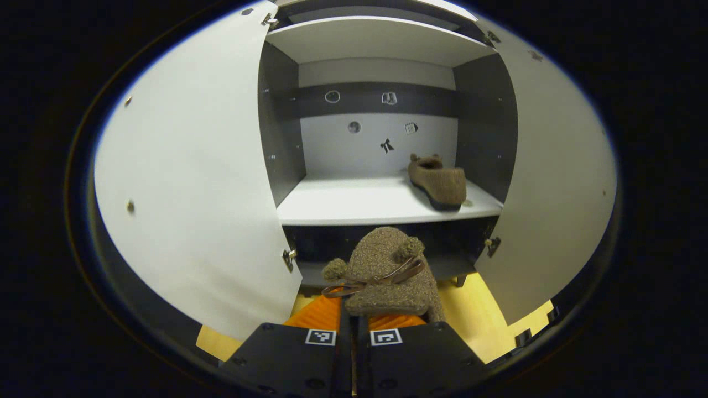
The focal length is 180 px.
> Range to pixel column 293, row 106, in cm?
39.5 cm.
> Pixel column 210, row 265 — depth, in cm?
12.7 cm.
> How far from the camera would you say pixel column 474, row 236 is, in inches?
15.0 in.
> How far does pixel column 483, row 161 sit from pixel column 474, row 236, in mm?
226 mm.
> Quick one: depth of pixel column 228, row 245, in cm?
16.6 cm.
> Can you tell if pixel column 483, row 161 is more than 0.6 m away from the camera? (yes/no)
No.
